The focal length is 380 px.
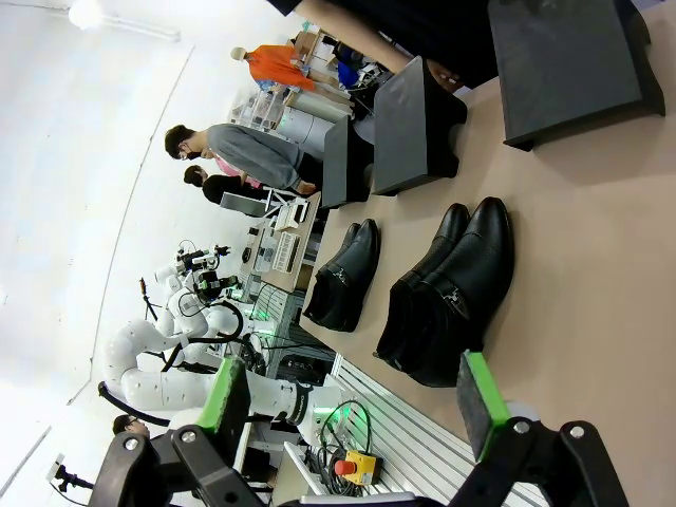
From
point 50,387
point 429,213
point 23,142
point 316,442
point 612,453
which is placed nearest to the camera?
point 612,453

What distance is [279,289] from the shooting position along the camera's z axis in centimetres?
236.7

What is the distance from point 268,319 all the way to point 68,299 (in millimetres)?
3435

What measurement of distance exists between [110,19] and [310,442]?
21.152ft

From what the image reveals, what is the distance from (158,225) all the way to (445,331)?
15.889 ft

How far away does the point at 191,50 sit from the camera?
4.911 metres

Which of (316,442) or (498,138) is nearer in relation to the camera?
(498,138)

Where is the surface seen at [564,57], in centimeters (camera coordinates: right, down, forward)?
(26.3, -23.8, 34.6)

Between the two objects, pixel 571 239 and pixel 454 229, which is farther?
pixel 454 229

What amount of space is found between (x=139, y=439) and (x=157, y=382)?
96.7 centimetres

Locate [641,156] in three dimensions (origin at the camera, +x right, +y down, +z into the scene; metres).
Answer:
(0.328, -0.113, 0.310)

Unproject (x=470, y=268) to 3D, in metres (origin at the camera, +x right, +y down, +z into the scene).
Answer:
(0.171, 0.009, 0.478)

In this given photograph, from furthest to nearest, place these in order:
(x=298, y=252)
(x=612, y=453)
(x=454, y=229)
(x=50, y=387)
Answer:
(x=50, y=387)
(x=298, y=252)
(x=454, y=229)
(x=612, y=453)

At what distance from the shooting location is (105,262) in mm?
4250

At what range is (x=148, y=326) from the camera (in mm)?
1080

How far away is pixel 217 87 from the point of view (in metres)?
5.035

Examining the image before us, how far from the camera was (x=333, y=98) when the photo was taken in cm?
389.8

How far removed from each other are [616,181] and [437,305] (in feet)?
0.882

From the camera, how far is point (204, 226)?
482.7 cm

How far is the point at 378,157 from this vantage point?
806mm

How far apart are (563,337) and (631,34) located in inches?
13.64

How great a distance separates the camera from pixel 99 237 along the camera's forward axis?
4.248 meters
